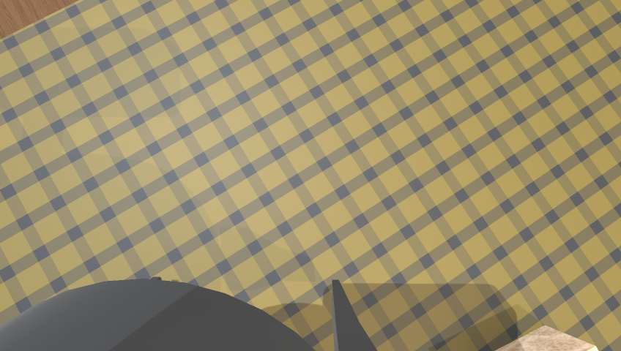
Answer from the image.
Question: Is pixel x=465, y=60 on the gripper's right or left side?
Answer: right

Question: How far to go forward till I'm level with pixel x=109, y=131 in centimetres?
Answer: around 2.6 centimeters

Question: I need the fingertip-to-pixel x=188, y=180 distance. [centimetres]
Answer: around 5.4 centimeters

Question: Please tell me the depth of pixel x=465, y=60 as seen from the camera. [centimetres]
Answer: around 16.5 centimeters

